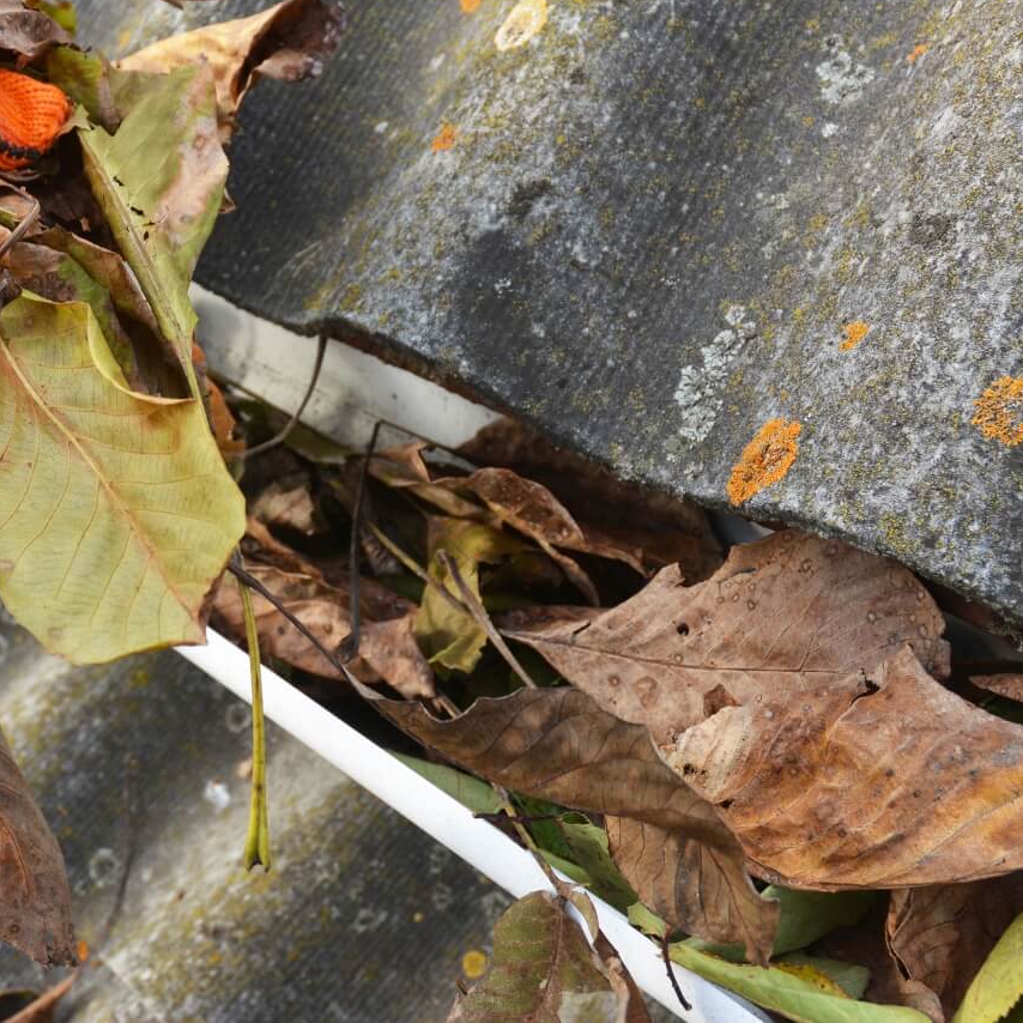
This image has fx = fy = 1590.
What depth does the camera see the green leaf near column 86, row 489 at? 45.8 centimeters.
The leaf stem near column 256, row 748: how long? 8.9 centimeters.
